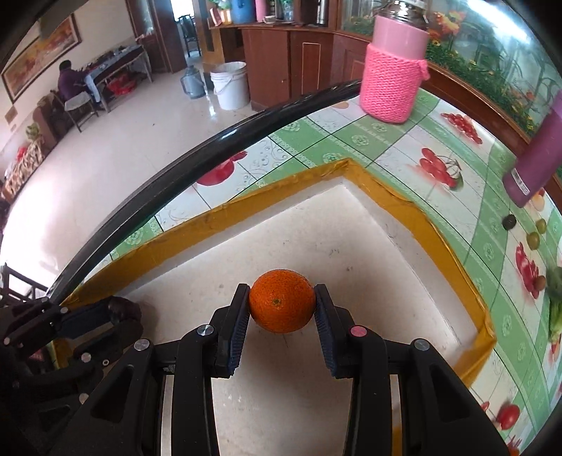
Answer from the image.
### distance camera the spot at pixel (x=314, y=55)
0.90 meters.

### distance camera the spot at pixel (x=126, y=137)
1.56 meters.

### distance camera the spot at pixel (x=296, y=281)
0.11 meters.

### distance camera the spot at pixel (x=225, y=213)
0.14 meters.

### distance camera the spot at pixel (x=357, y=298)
0.14 meters.

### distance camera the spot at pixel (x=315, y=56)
0.90 meters.

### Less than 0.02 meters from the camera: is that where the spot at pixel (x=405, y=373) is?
No.

